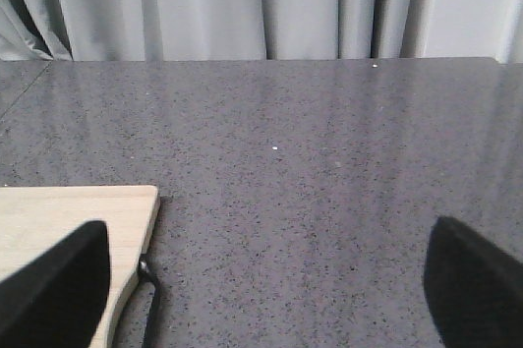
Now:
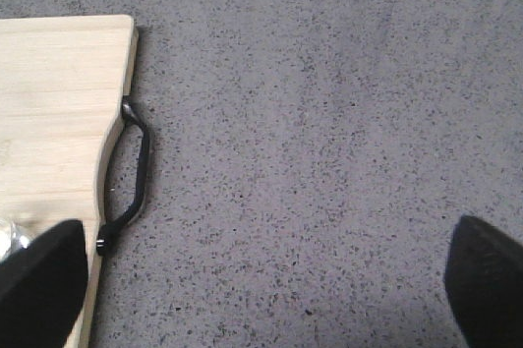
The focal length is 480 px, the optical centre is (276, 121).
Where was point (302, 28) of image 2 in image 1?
[305, 200]
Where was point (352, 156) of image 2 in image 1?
[353, 318]
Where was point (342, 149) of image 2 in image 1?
[343, 311]
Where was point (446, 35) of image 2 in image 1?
[434, 211]
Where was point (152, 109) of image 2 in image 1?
[166, 268]
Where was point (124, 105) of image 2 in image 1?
[141, 262]
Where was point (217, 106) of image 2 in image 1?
[226, 267]
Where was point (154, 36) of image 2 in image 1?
[174, 205]
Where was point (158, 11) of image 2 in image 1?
[179, 184]
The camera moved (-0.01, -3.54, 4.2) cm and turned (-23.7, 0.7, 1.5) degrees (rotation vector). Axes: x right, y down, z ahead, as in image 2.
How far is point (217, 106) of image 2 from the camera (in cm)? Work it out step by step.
Same point in image 1: (226, 267)
Lens distortion: small
With the camera's turn undone = (226, 267) rotated by (23.7, -0.7, -1.5) degrees = (223, 65)
Parallax in y = 65 - 106 = -41 px
Pixels from centre = 65 - 121 = -56 px
Depth = (focal length * move down - pixels from centre * move ahead) / parallax = (480 * (-3.54) - (-56) * 4.2) / (-41) = (-1699.2 - (-235.2)) / (-41) = -1464 / (-41) = 35.7 cm
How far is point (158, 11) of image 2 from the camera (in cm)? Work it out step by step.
Same point in image 1: (179, 184)
Lens distortion: small
With the camera's turn undone = (179, 184) rotated by (23.7, -0.7, -1.5) degrees = (169, -16)
Parallax in y = -16 - 11 = -27 px
Pixels from centre = -16 - 121 = -137 px
Depth = (focal length * move down - pixels from centre * move ahead) / parallax = (480 * (-3.54) - (-137) * 4.2) / (-27) = (-1699.2 - (-575.4)) / (-27) = -1123.8 / (-27) = 41.6 cm
